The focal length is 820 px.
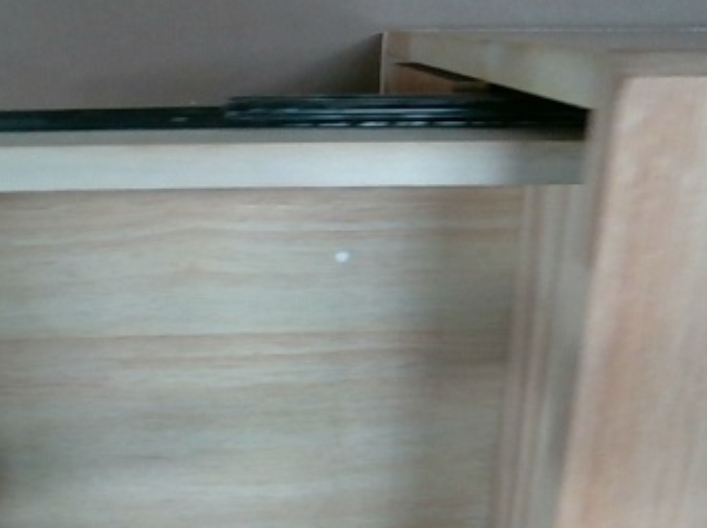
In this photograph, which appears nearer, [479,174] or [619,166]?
[619,166]

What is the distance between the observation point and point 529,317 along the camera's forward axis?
31.9 cm

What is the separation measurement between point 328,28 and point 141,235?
24.4cm

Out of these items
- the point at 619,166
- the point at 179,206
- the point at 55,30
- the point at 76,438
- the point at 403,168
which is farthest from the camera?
the point at 55,30

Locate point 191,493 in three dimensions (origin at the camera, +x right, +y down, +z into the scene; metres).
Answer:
(-0.071, 0.101, 0.346)

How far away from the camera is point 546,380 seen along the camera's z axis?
0.817 feet

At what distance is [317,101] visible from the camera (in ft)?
0.885

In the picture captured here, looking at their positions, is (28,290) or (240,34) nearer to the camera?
(28,290)

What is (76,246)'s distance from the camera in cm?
30.6

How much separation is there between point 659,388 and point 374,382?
138 millimetres

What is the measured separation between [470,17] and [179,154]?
0.323m

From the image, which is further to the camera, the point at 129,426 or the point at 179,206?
the point at 129,426

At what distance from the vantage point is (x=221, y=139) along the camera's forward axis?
0.807 ft

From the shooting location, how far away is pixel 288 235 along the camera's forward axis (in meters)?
0.317

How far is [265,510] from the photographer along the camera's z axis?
0.353m

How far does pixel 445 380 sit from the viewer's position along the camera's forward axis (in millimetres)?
345

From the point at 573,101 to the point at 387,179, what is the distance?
0.181 feet

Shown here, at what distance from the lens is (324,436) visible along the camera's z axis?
0.346m

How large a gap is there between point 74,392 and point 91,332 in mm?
29

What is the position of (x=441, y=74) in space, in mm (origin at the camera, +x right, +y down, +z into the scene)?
(38, -84, 383)

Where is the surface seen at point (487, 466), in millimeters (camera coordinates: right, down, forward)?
(58, 90, 361)

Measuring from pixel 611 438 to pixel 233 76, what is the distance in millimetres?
351

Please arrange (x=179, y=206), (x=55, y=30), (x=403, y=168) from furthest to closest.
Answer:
(x=55, y=30)
(x=179, y=206)
(x=403, y=168)
